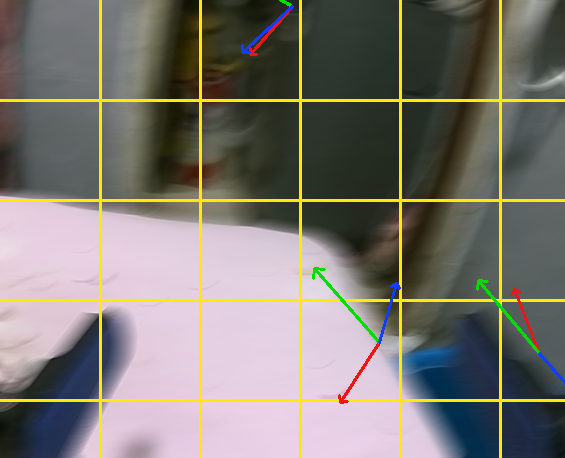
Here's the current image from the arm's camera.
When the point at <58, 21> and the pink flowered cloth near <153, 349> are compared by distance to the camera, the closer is the pink flowered cloth near <153, 349>.
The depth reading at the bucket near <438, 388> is 40 cm.
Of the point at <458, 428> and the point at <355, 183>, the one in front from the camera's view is the point at <458, 428>.
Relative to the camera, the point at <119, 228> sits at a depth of 33 cm.
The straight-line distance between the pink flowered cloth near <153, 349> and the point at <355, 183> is 104 cm.
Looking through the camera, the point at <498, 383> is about 8 cm away.
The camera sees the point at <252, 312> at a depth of 26 cm.
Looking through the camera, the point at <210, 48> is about 149 cm away.
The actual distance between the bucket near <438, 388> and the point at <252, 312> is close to 27 cm.
